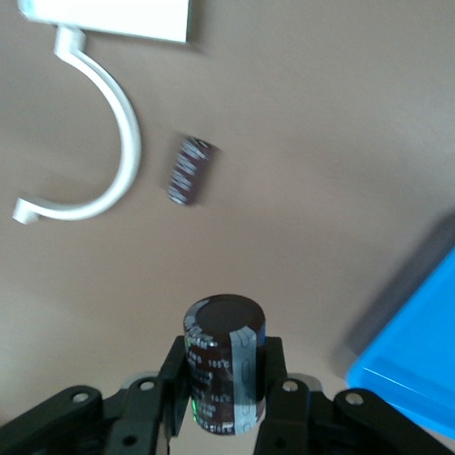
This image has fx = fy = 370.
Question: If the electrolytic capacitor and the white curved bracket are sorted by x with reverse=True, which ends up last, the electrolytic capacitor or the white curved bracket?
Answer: the white curved bracket

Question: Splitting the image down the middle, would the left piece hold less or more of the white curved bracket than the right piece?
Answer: more

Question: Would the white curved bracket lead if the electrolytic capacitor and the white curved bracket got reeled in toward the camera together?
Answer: no

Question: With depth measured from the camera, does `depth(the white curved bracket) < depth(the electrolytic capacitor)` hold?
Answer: no

